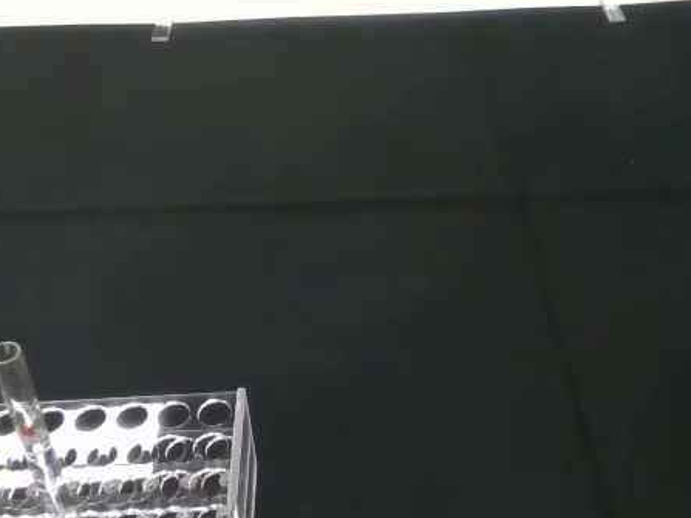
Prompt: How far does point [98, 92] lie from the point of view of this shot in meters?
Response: About 0.95 meters

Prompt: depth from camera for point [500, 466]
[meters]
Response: About 0.60 meters

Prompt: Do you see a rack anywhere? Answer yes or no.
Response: Yes

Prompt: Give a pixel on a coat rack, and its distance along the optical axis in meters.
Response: I don't see a coat rack.

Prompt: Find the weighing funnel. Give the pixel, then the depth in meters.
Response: I can't find the weighing funnel in this picture.

